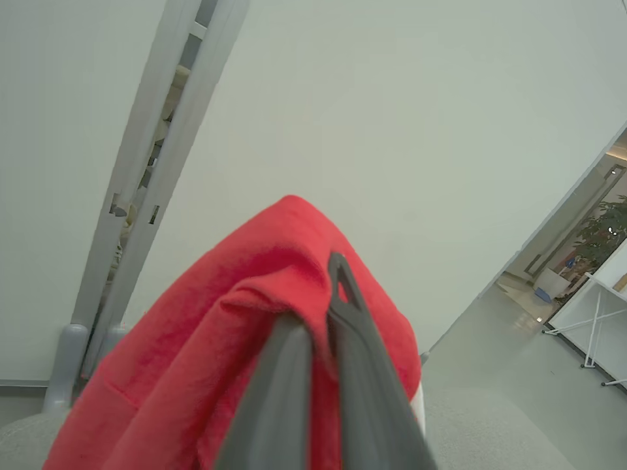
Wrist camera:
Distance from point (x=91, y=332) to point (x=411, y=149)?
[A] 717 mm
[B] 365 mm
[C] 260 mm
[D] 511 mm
A
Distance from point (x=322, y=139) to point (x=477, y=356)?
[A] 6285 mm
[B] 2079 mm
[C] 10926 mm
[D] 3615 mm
B
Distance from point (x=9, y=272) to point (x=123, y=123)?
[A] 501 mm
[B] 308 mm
B
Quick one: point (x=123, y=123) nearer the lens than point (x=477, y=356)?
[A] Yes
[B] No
A
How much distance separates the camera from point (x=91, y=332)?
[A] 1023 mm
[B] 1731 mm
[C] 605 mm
C
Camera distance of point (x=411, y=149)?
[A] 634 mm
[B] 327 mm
A
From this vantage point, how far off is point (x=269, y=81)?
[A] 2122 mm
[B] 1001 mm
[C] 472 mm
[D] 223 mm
C
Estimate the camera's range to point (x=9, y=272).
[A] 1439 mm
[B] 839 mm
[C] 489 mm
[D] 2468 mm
C
